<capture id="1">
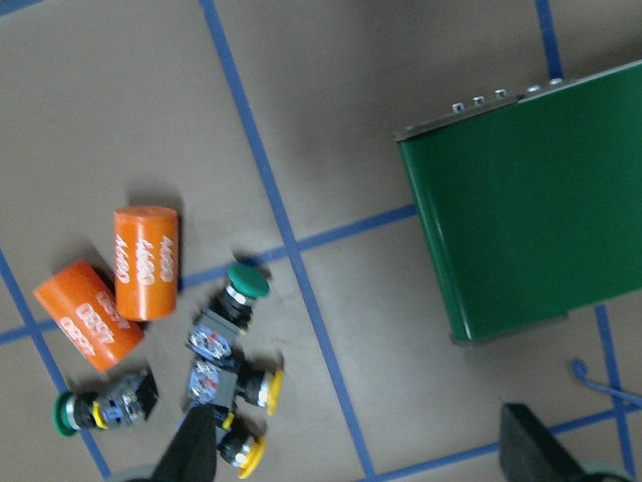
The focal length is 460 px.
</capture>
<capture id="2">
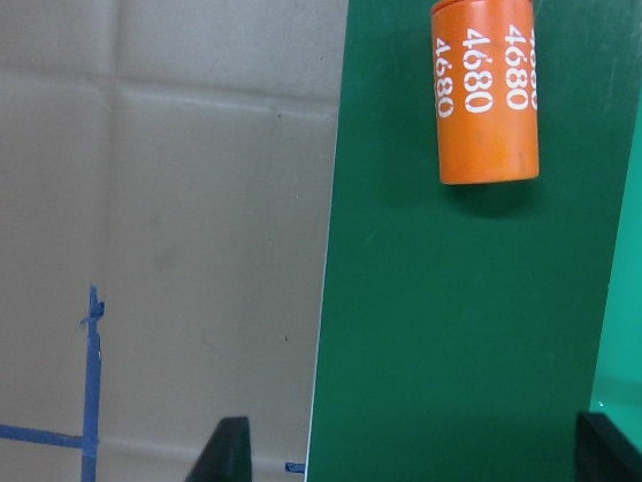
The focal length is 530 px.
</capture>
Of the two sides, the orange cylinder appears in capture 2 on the right.
